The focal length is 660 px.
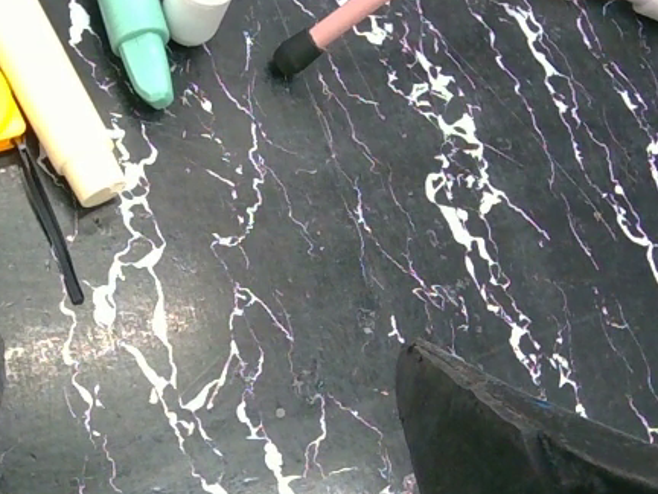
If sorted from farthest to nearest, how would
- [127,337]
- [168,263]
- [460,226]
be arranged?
1. [460,226]
2. [168,263]
3. [127,337]

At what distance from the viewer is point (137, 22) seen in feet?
1.096

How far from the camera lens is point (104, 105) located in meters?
0.341

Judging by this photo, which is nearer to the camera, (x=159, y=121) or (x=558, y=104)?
(x=159, y=121)

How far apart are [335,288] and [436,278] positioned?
67 millimetres

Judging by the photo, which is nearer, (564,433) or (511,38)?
(564,433)

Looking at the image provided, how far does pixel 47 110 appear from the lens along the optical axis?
298 mm

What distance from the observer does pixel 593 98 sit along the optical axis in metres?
0.514

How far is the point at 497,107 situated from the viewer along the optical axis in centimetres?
46.9

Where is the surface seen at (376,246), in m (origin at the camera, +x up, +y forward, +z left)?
(0.000, 0.389, -0.026)

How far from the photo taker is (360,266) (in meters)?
0.380

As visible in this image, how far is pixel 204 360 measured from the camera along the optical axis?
32.1 cm

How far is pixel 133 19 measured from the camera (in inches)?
13.14

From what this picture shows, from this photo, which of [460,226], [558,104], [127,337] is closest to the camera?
[127,337]

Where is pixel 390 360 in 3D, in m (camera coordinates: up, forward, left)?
(-0.062, 0.369, -0.032)

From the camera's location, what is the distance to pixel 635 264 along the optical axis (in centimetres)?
47.7

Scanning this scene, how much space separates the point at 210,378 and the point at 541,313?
0.214m

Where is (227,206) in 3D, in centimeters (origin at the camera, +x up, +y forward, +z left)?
(2.2, 35.5, 5.6)

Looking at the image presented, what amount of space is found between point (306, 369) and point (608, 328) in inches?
8.28

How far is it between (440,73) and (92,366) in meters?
0.297

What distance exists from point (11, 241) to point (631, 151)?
426 mm

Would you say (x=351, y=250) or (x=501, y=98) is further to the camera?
(x=501, y=98)

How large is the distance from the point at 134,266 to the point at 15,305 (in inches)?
2.41
